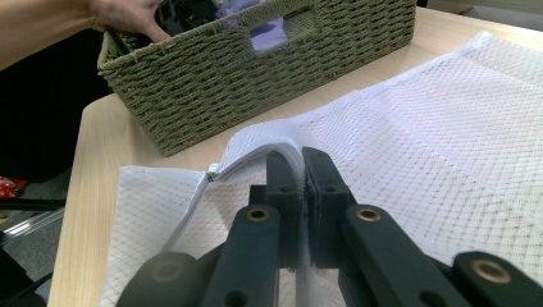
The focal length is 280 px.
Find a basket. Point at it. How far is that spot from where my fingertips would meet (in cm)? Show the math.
Where the fingertips would meet: at (293, 169), depth ≈ 11.2 cm
Basket: at (256, 82), depth ≈ 32.8 cm
Forward = object depth − fingertip depth = 32.8 − 11.2 = 21.6 cm
Right of the fingertips ≈ -2.6 cm
Down from the fingertips ≈ -9.0 cm
Distance = √(forward² + right² + down²) = √(21.6² + (-2.6)² + (-9.0)²) = 23.5 cm
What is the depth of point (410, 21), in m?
0.37
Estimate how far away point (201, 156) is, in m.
0.32
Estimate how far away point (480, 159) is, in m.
0.23
